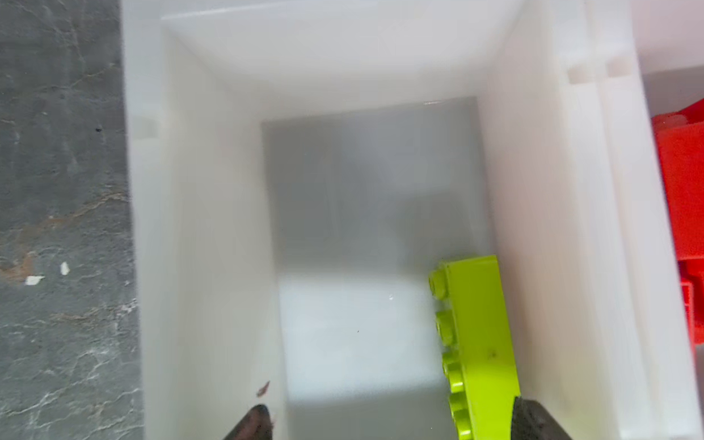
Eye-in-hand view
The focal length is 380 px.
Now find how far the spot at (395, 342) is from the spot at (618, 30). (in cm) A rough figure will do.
13 centimetres
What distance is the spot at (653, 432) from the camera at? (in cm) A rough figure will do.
8 centimetres from the camera.
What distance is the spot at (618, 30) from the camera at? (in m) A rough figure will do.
Roughly 0.09 metres.
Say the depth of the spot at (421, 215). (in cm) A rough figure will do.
17 centimetres.
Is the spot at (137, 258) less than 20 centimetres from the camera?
Yep.
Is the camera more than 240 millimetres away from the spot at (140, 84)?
Nope.
